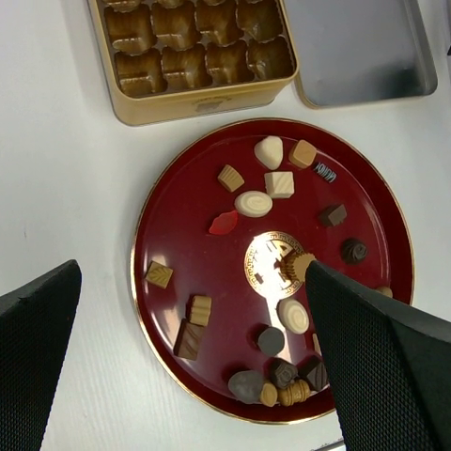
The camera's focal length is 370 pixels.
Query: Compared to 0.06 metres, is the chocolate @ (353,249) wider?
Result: No
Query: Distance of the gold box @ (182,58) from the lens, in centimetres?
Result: 36.4 centimetres
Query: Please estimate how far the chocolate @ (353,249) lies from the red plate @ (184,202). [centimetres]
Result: 18.6 centimetres
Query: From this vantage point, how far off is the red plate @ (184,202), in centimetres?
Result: 36.8 centimetres
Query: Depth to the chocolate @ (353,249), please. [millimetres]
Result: 390 millimetres
